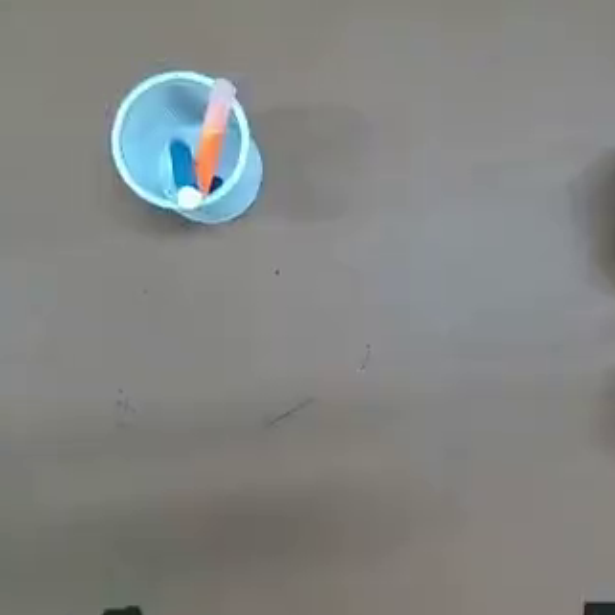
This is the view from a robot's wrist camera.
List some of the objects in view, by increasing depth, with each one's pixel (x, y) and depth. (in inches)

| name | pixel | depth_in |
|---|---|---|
| blue marker | [188, 194] | 18.2 |
| orange marker | [223, 92] | 18.5 |
| light blue cup | [165, 108] | 20.1 |

